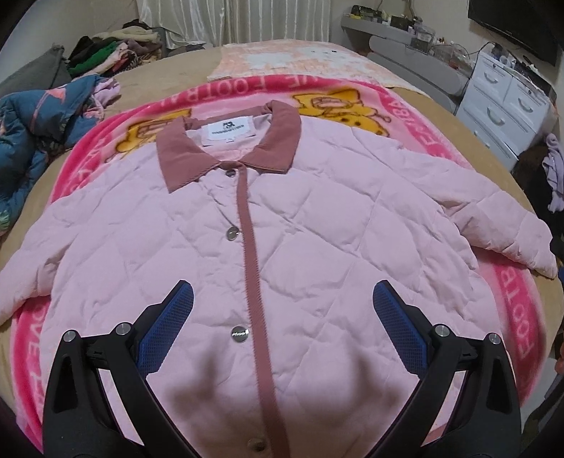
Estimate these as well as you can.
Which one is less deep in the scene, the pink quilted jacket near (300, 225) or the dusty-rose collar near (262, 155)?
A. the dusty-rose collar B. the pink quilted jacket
B
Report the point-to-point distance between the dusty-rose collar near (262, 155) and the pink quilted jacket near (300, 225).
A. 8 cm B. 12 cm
B
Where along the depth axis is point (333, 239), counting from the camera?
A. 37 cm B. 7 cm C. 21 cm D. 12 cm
C
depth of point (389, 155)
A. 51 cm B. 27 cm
B
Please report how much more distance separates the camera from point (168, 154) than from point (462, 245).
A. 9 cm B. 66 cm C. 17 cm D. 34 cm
A
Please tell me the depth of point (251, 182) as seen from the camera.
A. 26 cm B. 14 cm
A
